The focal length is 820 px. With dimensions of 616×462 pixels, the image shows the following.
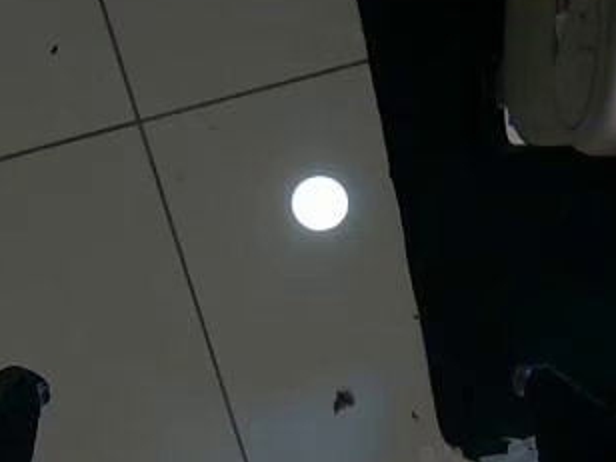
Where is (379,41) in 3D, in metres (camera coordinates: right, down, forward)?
(0.054, -0.149, 0.664)

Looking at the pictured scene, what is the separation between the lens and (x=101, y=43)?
2.264ft

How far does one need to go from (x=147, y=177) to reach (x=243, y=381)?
21.7cm

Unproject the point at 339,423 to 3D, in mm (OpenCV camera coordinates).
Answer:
(30, 185, 786)

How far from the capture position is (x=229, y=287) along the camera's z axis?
0.751 metres

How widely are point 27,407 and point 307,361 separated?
0.679 m

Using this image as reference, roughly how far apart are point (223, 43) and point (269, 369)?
0.302 meters

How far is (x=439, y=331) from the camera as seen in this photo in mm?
741

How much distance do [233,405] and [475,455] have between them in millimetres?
235

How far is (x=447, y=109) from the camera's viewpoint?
2.211 ft

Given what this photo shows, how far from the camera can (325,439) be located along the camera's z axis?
0.793 m

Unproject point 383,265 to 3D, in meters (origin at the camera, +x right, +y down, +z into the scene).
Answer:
(0.065, 0.030, 0.729)

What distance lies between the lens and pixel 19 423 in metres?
0.093

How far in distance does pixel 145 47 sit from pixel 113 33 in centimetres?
3.0

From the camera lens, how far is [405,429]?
78.2 cm

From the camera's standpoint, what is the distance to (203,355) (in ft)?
2.544

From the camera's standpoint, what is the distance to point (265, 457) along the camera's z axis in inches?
31.73

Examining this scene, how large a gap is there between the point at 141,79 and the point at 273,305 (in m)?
0.233
